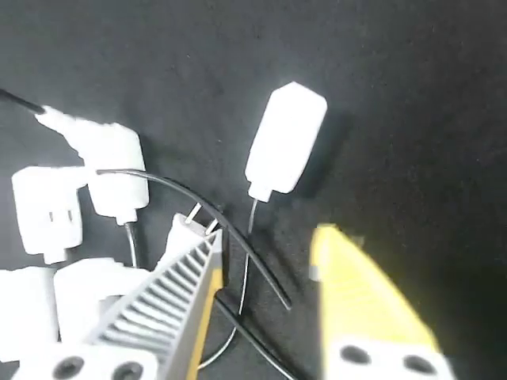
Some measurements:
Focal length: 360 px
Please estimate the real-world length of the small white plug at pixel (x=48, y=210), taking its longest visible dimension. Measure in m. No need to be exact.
0.06 m.
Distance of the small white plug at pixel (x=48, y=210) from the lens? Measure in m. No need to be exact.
0.22 m.
